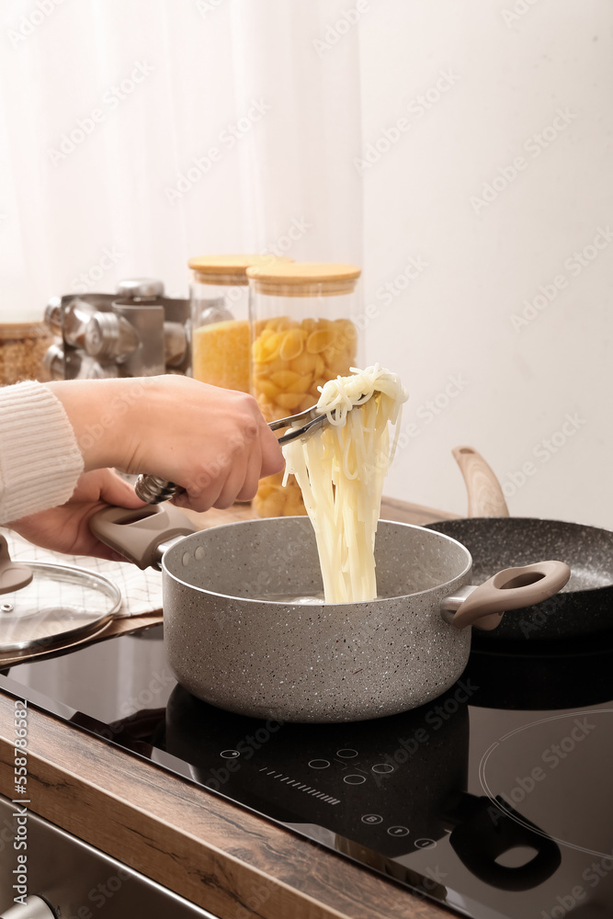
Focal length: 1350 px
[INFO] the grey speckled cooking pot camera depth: 91 centimetres.
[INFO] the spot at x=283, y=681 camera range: 92 centimetres.
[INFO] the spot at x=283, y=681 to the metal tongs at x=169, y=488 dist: 22 centimetres.
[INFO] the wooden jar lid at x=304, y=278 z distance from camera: 141 centimetres.
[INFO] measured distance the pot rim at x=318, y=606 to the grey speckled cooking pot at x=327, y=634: 2 centimetres.
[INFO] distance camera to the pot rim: 90 centimetres.
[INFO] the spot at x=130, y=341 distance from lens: 165 centimetres.
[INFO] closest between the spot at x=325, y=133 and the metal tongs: The metal tongs.
